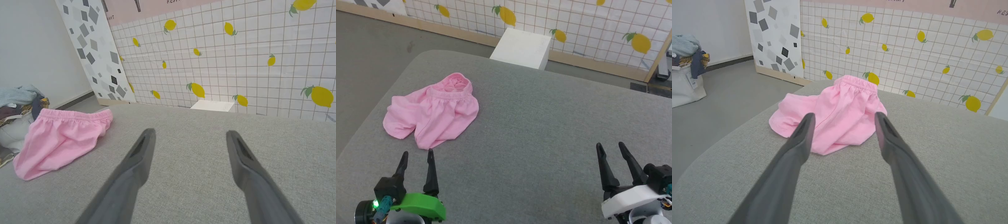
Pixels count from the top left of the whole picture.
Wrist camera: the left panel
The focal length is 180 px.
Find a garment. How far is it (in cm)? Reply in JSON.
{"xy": [60, 140], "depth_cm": 35.9}
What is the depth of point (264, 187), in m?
0.071
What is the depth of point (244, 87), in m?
0.876
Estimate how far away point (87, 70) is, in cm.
151.4
